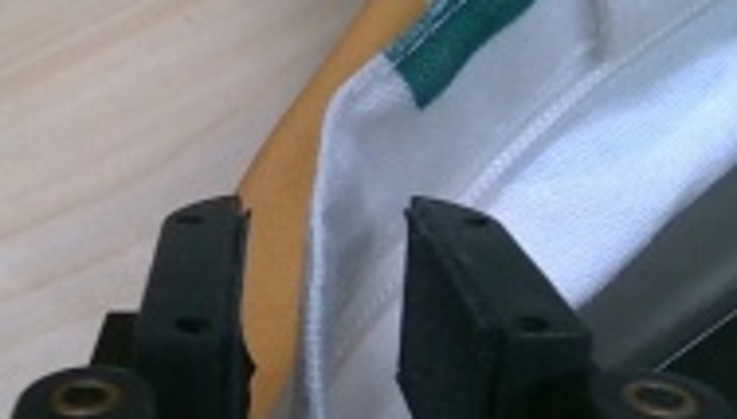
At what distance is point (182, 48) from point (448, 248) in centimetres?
13.2

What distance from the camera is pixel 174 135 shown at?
196 millimetres

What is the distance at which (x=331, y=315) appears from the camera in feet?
0.301

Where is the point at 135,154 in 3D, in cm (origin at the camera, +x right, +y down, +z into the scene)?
(-5.4, -1.3, 19.4)

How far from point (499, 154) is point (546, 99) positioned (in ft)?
0.034

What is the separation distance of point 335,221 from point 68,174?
0.401 ft

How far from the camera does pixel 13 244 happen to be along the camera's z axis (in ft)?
0.606

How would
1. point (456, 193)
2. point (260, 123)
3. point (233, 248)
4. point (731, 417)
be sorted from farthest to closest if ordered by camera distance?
point (260, 123)
point (456, 193)
point (233, 248)
point (731, 417)

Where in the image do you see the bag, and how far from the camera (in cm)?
(695, 56), 13.8 cm

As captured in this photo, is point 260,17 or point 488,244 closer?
point 488,244

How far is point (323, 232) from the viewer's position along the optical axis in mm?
83

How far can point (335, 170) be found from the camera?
0.286 ft

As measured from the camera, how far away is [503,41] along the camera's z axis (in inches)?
4.39

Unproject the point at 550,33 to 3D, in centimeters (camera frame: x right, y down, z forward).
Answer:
(2.3, -2.3, 11.7)

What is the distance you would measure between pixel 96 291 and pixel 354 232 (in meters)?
0.104

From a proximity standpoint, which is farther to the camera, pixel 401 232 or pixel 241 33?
pixel 241 33

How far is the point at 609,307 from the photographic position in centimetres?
18.1

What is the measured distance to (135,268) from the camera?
183mm
